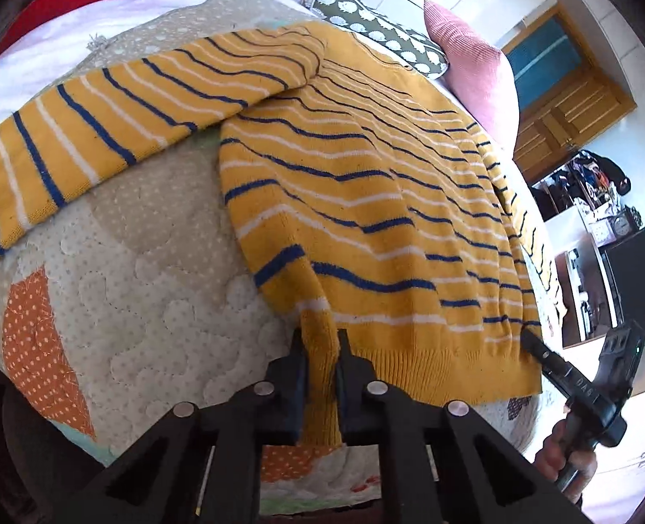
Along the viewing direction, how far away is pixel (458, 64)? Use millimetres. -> 454 mm
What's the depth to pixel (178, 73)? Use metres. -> 0.135 m
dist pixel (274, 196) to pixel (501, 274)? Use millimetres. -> 262 mm
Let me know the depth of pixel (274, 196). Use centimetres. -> 12.5 cm
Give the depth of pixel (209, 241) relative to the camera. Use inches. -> 4.7 in
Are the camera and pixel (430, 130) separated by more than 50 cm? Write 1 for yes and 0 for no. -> 0
